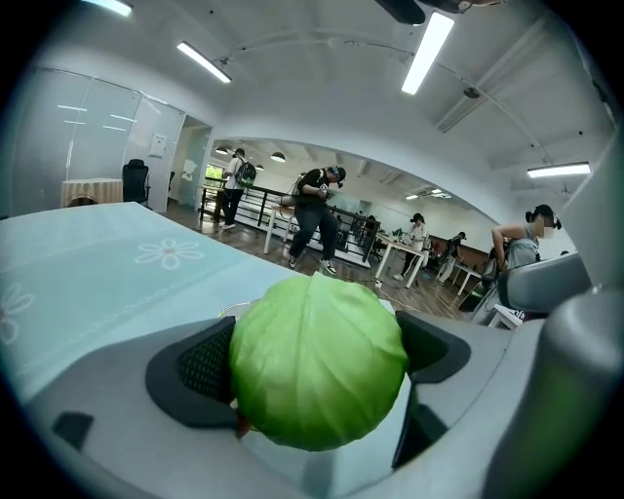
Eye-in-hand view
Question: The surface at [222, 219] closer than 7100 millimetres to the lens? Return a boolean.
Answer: true

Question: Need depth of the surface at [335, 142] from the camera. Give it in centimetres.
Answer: roughly 245.1 centimetres

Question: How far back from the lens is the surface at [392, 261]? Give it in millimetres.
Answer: roughly 3979 millimetres

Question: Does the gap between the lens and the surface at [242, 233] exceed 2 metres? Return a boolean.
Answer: true

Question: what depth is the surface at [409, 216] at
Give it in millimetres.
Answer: roughly 4595 millimetres

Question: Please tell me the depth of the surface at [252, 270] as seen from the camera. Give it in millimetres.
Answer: roughly 316 millimetres

